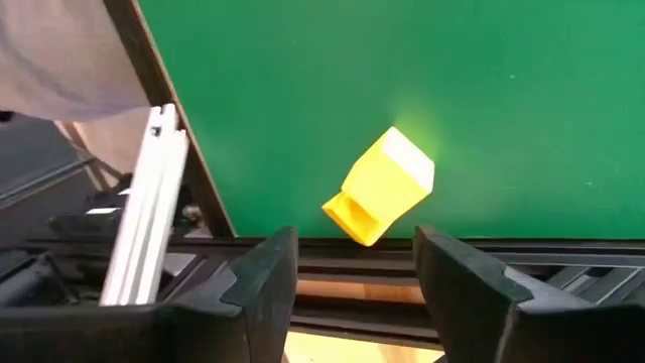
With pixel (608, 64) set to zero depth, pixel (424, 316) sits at 83 millimetres.
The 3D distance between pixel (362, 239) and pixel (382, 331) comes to 82 millimetres.
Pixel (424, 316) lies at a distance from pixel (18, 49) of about 503 millimetres.
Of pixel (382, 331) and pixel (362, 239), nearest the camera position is pixel (362, 239).
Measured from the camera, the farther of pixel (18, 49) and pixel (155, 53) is pixel (18, 49).
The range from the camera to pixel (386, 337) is 223 millimetres.
